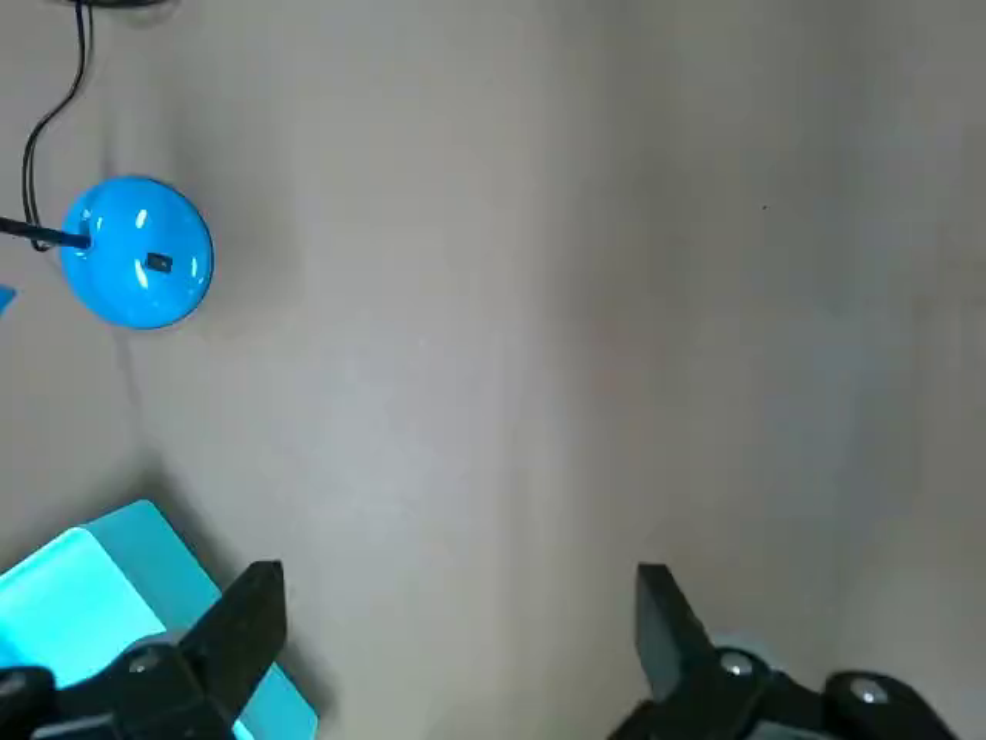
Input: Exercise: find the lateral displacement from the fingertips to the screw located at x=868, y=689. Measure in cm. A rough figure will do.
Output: Right: 7 centimetres
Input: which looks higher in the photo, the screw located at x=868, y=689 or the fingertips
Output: The fingertips
